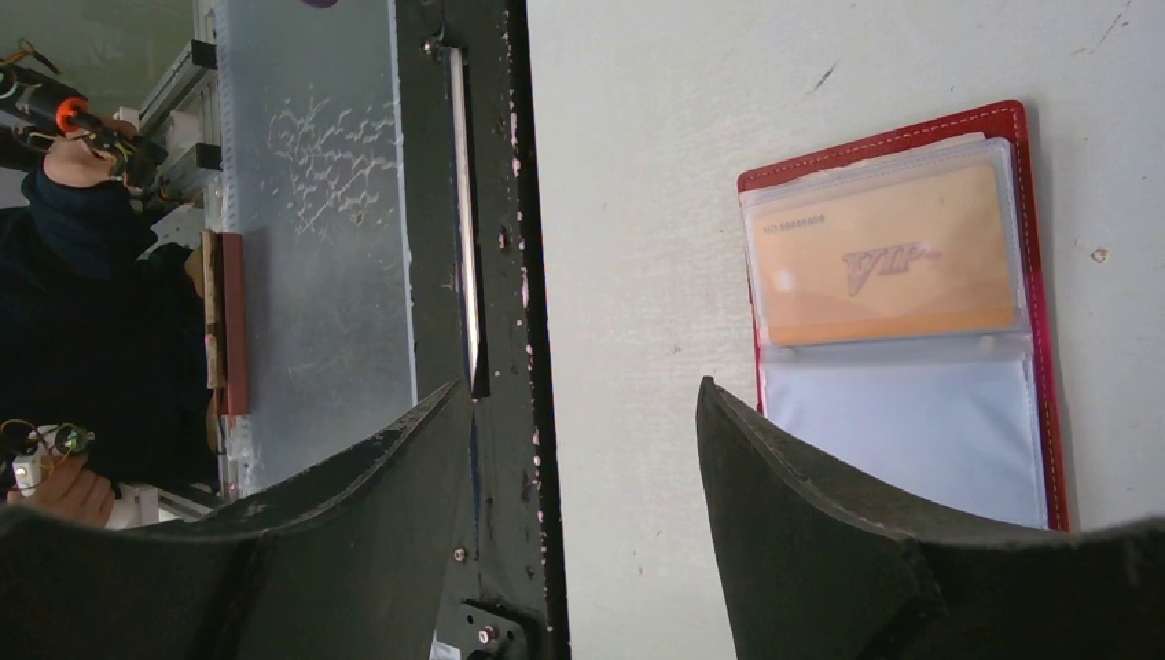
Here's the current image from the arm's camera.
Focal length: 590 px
What gripper opening do I need for the gold card?
Answer:
5.4 centimeters
